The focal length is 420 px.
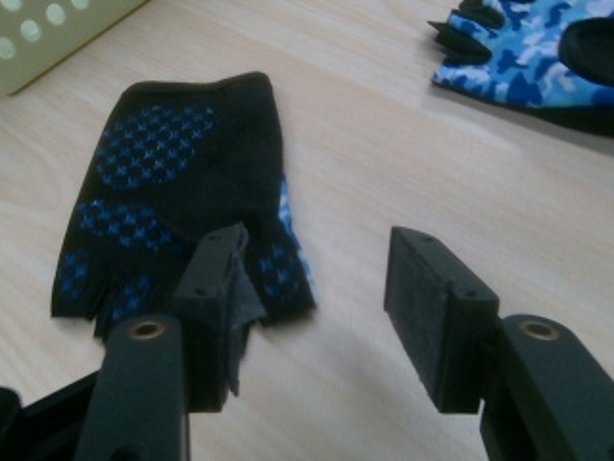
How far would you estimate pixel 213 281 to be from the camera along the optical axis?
0.077m

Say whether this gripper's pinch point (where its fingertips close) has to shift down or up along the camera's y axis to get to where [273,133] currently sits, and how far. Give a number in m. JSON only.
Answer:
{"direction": "up", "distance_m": 0.046}

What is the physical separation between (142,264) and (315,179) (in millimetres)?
74

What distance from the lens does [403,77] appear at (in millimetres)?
199

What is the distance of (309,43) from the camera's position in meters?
0.214

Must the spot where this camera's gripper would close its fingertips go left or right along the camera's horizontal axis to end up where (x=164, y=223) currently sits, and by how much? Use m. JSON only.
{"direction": "left", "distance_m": 0.053}

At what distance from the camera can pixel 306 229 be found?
159 mm

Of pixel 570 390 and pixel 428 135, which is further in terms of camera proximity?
pixel 428 135

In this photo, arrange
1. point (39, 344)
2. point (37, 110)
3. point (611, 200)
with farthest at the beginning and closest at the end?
1. point (37, 110)
2. point (611, 200)
3. point (39, 344)

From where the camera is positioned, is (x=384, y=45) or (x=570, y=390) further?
(x=384, y=45)

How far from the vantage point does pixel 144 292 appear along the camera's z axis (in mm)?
140

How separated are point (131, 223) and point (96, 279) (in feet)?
0.075

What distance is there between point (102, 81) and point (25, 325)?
12.7cm

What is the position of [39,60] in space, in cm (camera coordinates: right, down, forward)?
(-13.5, -8.6, 20.0)

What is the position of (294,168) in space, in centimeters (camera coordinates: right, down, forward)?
(-0.6, -2.6, 17.4)

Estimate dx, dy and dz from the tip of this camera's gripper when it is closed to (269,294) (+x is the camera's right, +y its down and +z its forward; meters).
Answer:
(-0.013, 0.014, 0.023)

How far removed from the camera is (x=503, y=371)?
68 millimetres

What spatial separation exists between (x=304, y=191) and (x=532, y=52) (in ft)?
0.389

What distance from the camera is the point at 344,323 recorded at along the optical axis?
5.54 inches

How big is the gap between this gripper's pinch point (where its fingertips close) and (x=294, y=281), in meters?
0.027

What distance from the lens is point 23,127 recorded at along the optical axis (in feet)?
0.623

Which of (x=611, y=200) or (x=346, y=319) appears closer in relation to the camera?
(x=346, y=319)

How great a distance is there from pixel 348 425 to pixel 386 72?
0.511 feet

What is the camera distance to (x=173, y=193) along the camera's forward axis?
0.155 m

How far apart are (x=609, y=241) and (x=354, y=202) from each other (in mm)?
90

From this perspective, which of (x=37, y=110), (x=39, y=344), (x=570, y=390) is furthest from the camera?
(x=37, y=110)

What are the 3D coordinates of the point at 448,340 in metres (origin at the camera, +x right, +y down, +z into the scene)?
(0.024, 0.019, 0.074)
